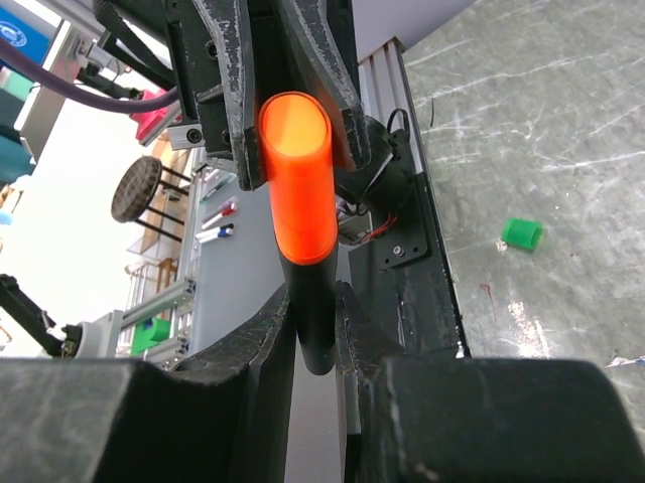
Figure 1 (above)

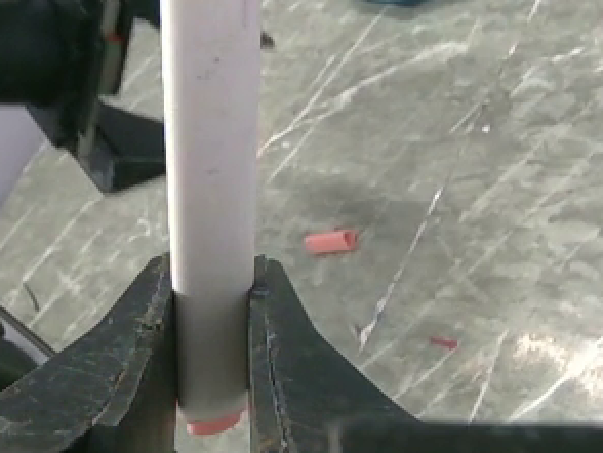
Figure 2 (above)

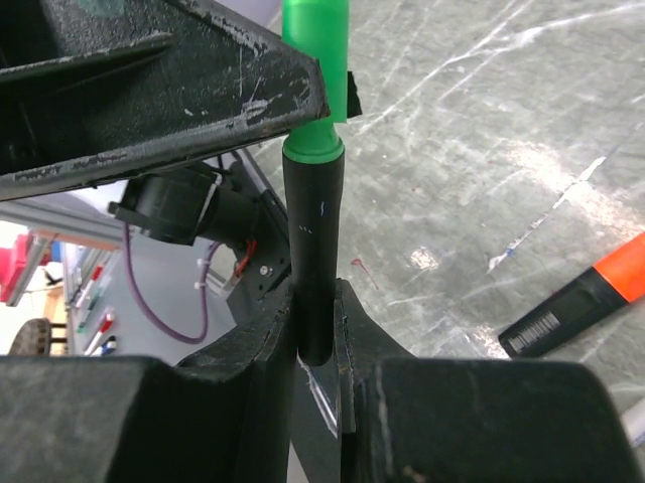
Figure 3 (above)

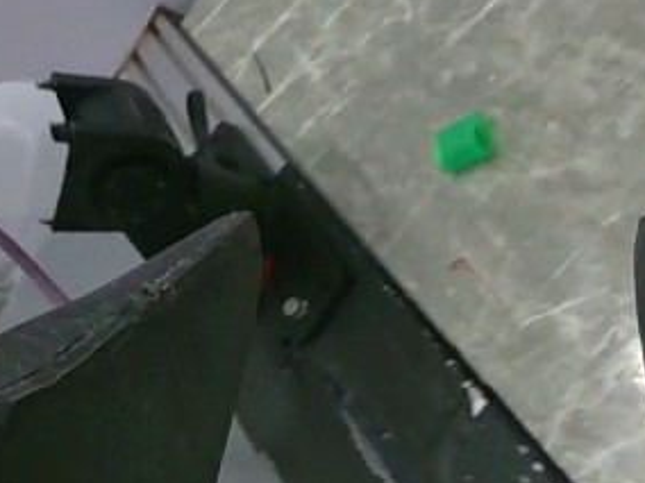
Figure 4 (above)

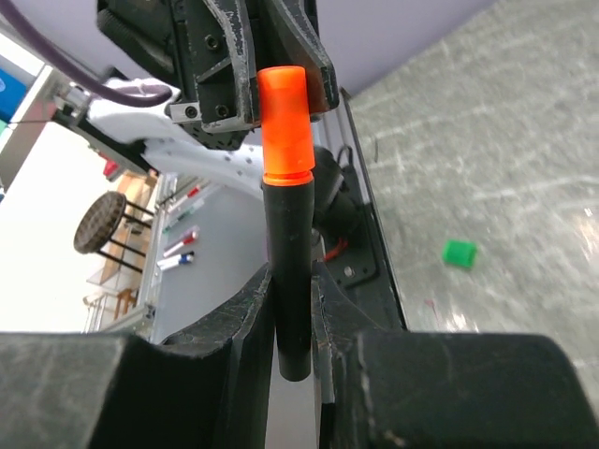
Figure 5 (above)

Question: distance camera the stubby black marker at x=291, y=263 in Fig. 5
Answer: 4.7 inches.

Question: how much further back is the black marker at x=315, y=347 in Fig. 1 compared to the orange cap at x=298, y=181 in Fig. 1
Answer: 2.2 inches.

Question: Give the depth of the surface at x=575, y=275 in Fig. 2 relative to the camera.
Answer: 15.8 inches.

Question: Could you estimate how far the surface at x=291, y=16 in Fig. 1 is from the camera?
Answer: 3.7 inches.

